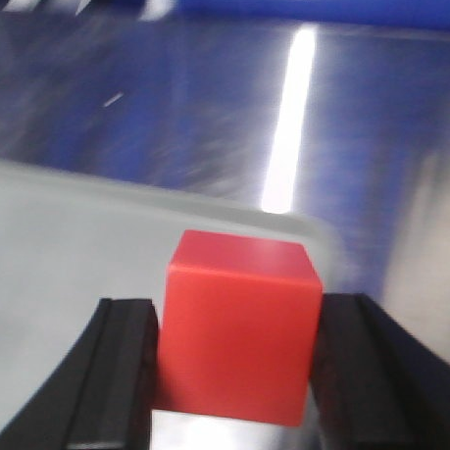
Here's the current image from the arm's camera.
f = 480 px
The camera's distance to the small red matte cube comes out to 9.7 cm.
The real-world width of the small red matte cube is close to 3.1 cm.
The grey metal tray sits 36.1 cm from the camera.
